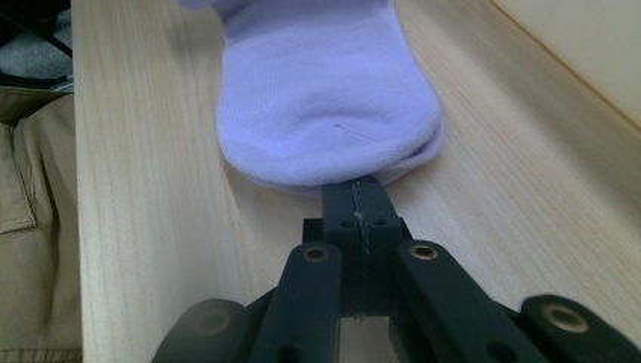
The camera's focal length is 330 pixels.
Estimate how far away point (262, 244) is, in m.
0.114
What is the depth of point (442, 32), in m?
0.152
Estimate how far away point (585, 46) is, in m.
0.119
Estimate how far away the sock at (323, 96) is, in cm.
12.3
